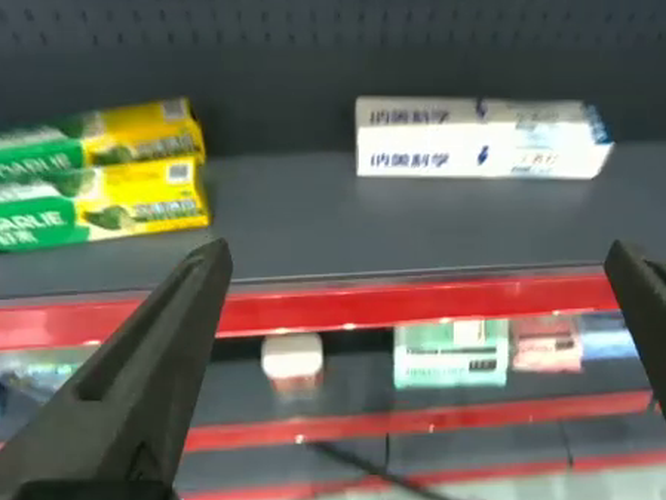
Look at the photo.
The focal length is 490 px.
For a two-finger grasp, how wide is the box located at column 466, row 138 in inches?
2.6 inches
Estimate the physical length of the box located at column 466, row 138 from the picture. I need it in inches.
8.4 inches
